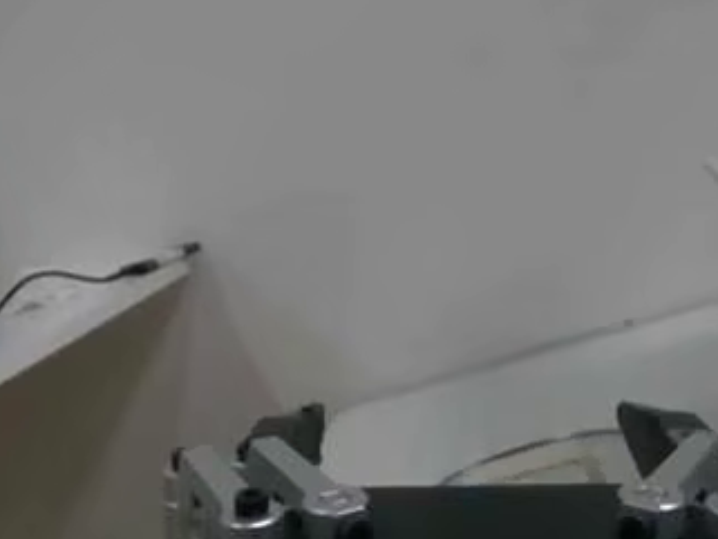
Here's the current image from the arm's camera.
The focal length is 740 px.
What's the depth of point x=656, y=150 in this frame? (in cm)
68.1 cm.
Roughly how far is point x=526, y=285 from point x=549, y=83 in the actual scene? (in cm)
20.2 cm.
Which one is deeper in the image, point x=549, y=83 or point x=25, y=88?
Point x=25, y=88.
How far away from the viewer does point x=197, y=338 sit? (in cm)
83.1 cm.
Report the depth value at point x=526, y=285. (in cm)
74.2 cm.
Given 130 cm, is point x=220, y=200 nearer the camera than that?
Yes.
